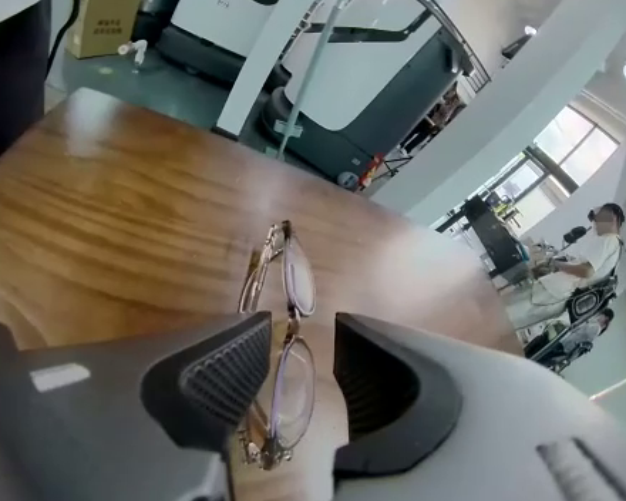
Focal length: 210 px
Is the camera more than 30 cm away from point column 490, row 302? Write 1 for yes and 0 for no. Answer: 1
In three-dimensional space, how far apart are point column 315, row 265 and point column 296, row 110? Report lengths in centimetres. Digits only. Answer: 74.6
what's the gap in depth from point column 315, row 265 to point column 322, row 97
Report lengths in centimetres. Digits only. Answer: 67.0
What's the depth of point column 296, row 110 in this frame? Report lengths in centimetres. Digits only. Answer: 70.2
